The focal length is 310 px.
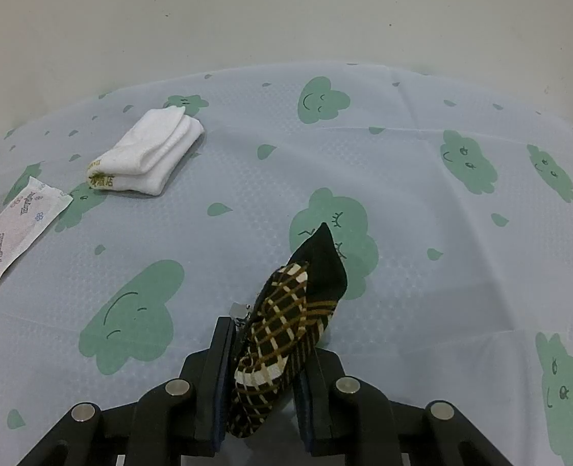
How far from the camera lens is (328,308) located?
8.7 centimetres

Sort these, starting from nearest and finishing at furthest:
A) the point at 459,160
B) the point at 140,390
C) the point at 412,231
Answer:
the point at 140,390
the point at 412,231
the point at 459,160

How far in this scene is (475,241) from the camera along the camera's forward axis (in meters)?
0.151

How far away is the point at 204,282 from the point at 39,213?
16.8cm

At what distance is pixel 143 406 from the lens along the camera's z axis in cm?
6.2

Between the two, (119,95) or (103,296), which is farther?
(119,95)

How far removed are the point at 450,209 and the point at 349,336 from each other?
0.328 feet

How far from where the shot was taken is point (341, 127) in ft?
0.742

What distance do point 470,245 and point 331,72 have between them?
0.220 metres

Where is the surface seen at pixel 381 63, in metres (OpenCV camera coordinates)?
(0.100, -0.176, 0.286)

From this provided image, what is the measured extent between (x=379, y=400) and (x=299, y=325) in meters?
0.029

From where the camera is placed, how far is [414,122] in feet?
0.751

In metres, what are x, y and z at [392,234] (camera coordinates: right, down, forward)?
(0.055, 0.000, 0.158)

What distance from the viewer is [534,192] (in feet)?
0.572

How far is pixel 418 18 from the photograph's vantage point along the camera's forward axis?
243mm

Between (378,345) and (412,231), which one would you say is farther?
(412,231)

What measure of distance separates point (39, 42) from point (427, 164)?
1.516 ft

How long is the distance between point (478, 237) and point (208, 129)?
0.207 meters

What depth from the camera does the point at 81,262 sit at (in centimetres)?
15.9

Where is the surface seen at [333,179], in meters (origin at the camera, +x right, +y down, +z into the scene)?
(0.028, -0.032, 0.188)

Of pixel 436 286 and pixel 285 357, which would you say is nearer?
pixel 285 357

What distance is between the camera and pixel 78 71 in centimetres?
30.1

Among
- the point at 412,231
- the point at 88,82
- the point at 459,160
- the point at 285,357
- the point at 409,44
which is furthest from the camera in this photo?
the point at 88,82
